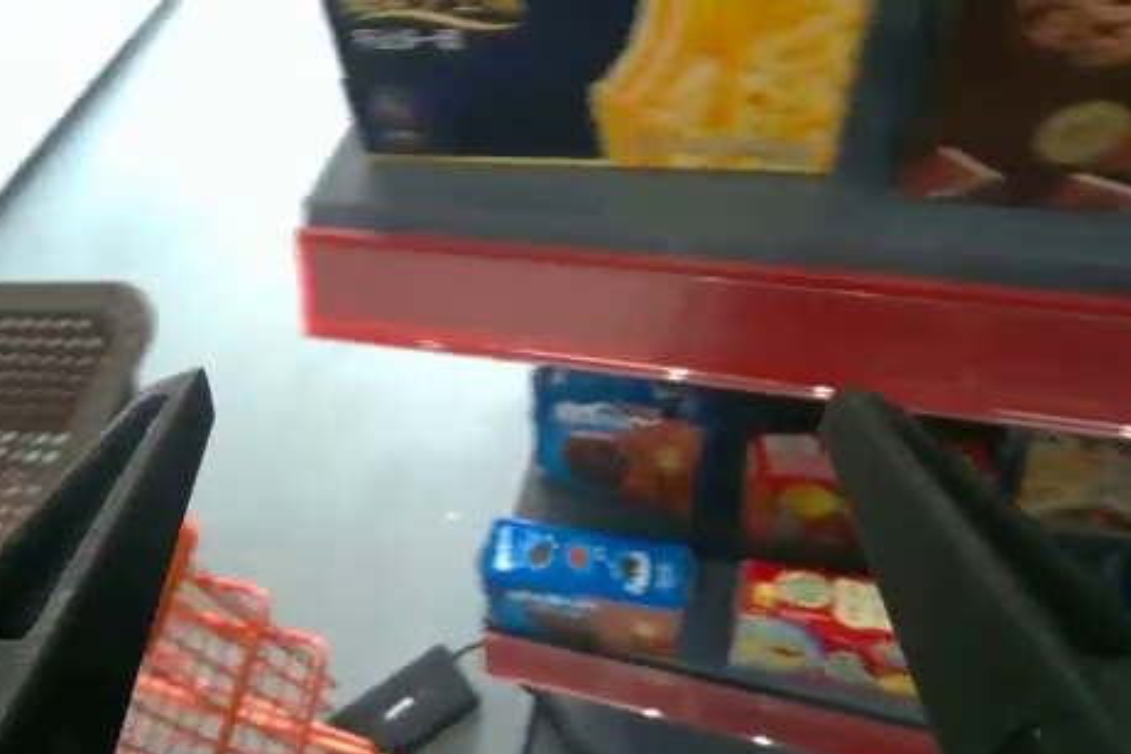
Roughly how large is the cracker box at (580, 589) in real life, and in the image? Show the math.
True size ≈ 12.9 cm
Edges: (484, 573), (682, 606)
Size in pixels = √((682 − 484)² + (606 − 573)²) = 201 px
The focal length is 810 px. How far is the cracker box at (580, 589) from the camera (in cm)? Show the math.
Distance = focal length × true size ÷ size in pixels = 810 × 12.9 ÷ 201 = 52.0 cm
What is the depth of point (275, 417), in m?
1.330
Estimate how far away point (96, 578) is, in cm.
9.0
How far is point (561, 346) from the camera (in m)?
0.263
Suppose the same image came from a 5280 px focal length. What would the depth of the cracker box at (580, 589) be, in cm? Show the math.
Distance = focal length × true size ÷ size in pixels = 5280 × 12.9 ÷ 201 = 338.9 cm
